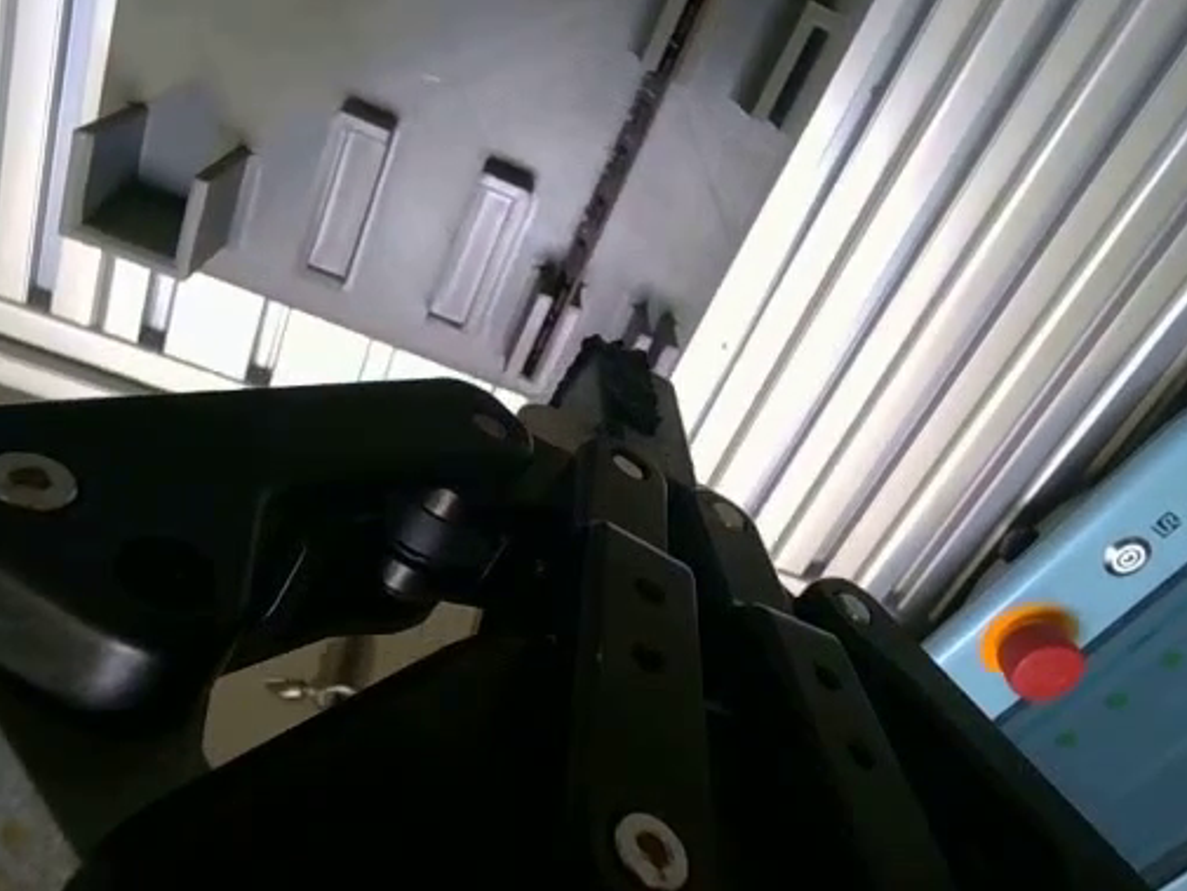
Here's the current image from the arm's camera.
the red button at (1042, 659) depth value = 34.3 cm
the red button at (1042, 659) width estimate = 2.7 cm
